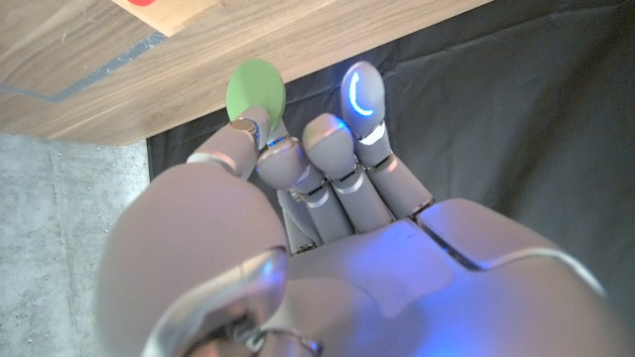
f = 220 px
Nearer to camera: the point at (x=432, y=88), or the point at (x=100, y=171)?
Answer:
point at (x=432, y=88)
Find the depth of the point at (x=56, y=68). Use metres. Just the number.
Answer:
0.348
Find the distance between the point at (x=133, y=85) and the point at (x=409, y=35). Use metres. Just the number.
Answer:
0.564
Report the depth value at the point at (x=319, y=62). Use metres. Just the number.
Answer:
0.495
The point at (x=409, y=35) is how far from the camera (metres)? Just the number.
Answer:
0.467
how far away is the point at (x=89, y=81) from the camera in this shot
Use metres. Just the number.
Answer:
0.389
